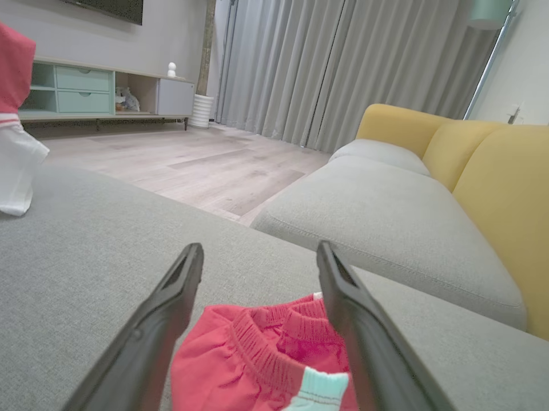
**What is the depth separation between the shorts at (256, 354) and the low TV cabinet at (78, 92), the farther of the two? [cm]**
174.4cm

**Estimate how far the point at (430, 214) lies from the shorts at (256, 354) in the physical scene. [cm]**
76.5cm

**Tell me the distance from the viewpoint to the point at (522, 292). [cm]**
58.9cm

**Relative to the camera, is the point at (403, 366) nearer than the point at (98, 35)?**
yes

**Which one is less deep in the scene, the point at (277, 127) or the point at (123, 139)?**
the point at (123, 139)

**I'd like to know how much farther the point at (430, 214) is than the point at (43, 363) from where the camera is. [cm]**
60.6cm

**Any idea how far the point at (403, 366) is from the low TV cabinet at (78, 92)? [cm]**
243.0cm

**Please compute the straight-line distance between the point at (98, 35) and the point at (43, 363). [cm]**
282.4cm

